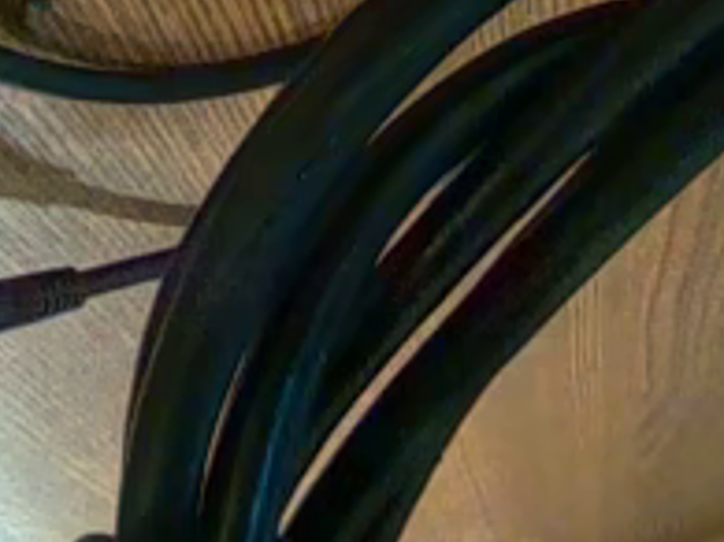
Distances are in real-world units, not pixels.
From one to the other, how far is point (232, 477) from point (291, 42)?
0.136 m

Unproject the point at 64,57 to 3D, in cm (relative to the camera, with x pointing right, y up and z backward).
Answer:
(-4.8, 3.5, -19.0)

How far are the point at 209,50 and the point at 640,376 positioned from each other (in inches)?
12.35

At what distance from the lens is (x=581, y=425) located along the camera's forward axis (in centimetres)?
50.7

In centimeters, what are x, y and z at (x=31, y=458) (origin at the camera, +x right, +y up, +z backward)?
(-9.1, -5.1, -32.6)

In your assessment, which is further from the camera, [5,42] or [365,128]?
[5,42]

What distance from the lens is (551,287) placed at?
3.51 inches

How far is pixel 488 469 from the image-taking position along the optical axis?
517 millimetres

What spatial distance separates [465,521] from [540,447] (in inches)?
3.56

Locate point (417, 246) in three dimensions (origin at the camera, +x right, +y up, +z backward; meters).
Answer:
(0.004, 0.002, -0.089)

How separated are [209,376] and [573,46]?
3.4 centimetres

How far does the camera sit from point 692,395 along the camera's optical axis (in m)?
0.529

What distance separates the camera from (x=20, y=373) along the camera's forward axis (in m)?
0.280

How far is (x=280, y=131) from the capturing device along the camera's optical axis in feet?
0.276

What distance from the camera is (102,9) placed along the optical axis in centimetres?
18.4

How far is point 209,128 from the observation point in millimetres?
223

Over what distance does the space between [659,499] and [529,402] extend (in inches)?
11.61

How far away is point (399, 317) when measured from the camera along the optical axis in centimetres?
9.0
